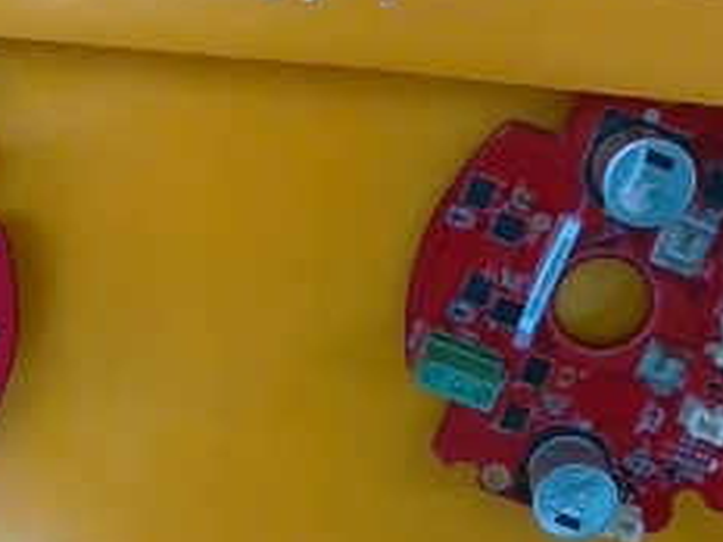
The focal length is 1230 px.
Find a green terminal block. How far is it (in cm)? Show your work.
Pixel: (453, 369)
Edge pixels: (417, 353), (504, 388)
Size in pixels = √((504 − 417)² + (388 − 353)²) = 94 px
True size ≈ 1.8 cm
Depth = focal length × true size / size in pixels = 1230 × 1.8 / 94 = 23.6 cm
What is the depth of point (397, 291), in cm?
24.3
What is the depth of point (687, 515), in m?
0.266
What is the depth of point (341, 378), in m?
0.250
